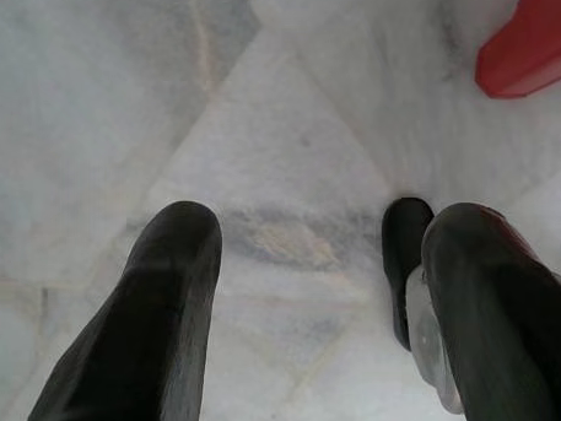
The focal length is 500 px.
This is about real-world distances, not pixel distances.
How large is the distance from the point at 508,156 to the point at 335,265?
258 millimetres

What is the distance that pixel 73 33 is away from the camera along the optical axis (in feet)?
2.215

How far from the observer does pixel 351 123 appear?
2.097 ft

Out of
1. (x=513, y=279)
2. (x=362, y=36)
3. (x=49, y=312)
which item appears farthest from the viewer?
(x=49, y=312)

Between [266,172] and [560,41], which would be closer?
[560,41]

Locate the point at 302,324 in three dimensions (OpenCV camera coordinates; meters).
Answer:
(0.029, 0.154, 0.666)

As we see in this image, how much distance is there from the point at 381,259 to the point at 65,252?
1.430 feet

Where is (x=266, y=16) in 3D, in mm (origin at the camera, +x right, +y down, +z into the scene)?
(-17, -248, 642)

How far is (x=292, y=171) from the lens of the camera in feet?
2.142

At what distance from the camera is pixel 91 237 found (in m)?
0.694

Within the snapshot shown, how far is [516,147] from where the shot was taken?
61.8 cm

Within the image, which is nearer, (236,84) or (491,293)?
(491,293)

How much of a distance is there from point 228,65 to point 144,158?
0.552 ft

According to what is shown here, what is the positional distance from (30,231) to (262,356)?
0.371 m

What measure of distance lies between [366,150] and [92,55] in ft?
1.270

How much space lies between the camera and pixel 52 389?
0.212ft

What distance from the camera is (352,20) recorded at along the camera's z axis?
0.629 metres

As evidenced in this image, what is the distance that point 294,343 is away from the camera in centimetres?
66.9

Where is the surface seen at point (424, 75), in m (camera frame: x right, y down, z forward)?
(0.180, -0.169, 0.625)

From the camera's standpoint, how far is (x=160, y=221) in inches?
3.97

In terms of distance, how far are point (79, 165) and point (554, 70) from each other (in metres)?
0.588

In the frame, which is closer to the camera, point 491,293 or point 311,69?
point 491,293

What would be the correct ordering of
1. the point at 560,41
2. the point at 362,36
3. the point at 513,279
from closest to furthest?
the point at 513,279, the point at 560,41, the point at 362,36
